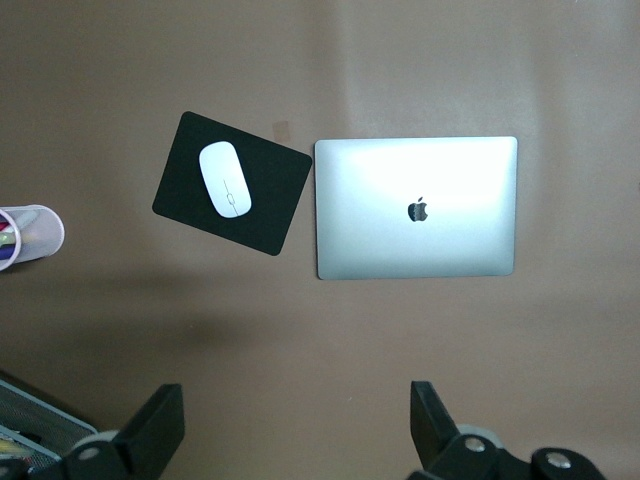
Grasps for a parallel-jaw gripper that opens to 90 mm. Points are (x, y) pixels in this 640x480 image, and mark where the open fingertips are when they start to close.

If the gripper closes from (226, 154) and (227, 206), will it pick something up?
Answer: No

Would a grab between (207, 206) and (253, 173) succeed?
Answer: Yes

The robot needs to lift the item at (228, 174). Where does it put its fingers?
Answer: [[203, 188], [251, 173]]

